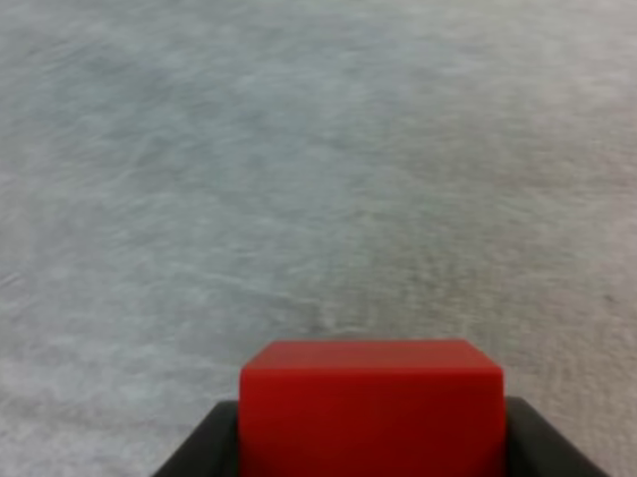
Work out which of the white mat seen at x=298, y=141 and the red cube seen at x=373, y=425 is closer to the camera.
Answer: red cube
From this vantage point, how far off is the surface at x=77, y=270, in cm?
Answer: 29.9
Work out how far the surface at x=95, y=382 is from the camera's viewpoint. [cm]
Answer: 29.3
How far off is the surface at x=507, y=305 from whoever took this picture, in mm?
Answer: 316
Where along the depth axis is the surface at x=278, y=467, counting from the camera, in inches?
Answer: 4.0
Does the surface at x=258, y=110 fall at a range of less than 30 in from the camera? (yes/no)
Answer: Yes
